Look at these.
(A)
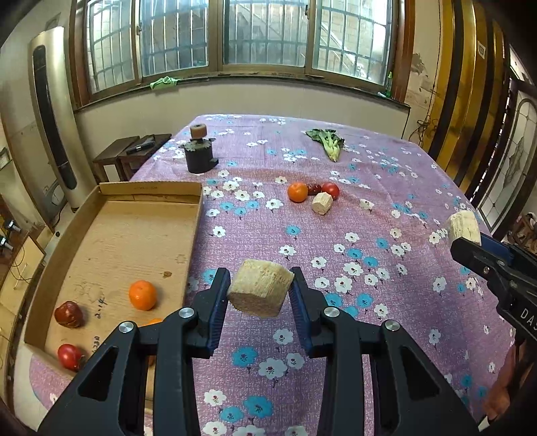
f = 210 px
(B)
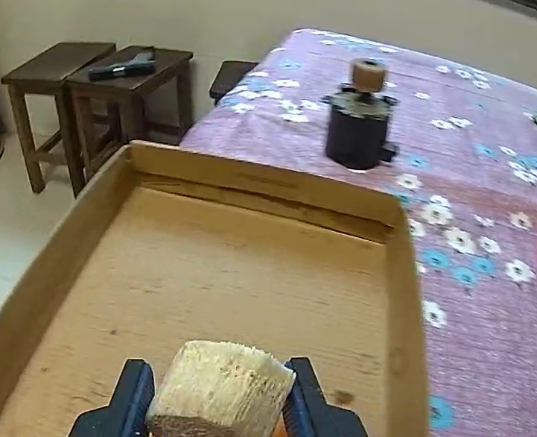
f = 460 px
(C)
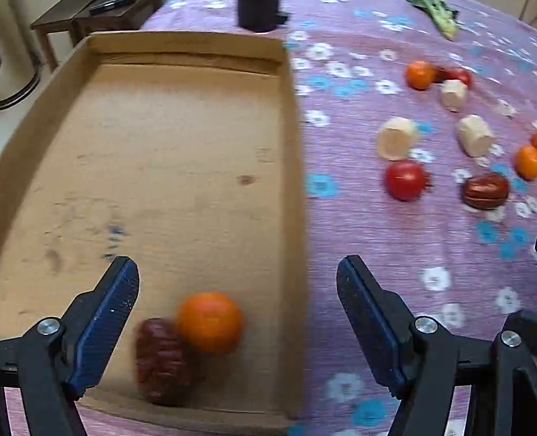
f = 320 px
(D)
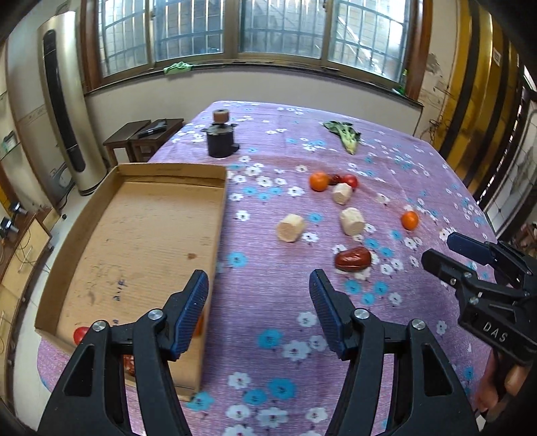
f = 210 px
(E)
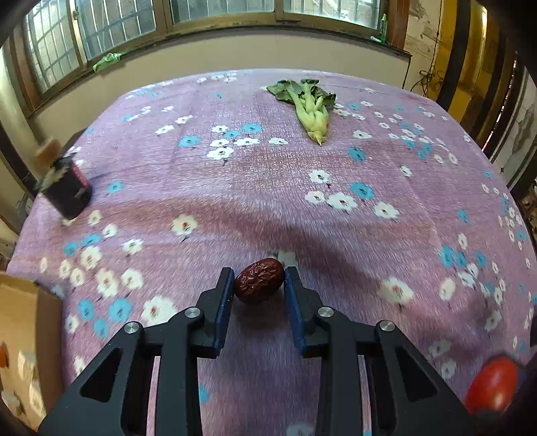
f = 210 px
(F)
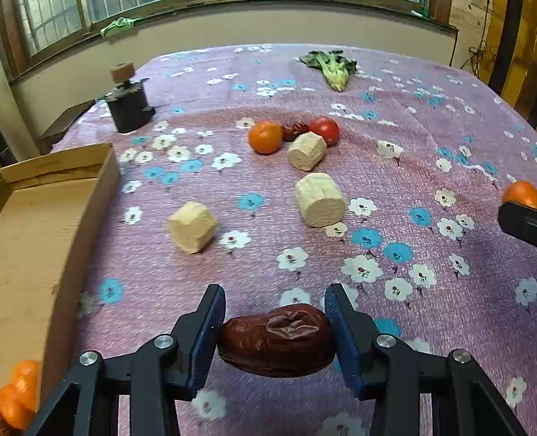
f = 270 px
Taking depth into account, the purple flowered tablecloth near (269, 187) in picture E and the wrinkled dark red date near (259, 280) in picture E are 9 cm apart.
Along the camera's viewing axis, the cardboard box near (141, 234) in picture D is 25 cm out.
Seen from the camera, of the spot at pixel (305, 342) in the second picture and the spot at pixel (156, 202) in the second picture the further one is the spot at pixel (156, 202) in the second picture.
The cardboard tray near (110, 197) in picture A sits 30 cm from the camera.
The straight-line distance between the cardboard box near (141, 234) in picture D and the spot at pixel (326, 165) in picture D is 34 cm.
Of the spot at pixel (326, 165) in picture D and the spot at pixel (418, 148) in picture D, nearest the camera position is the spot at pixel (326, 165) in picture D.
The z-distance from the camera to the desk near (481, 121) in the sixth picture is 32 cm.
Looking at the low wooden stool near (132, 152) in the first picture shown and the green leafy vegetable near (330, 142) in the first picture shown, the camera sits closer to the green leafy vegetable.
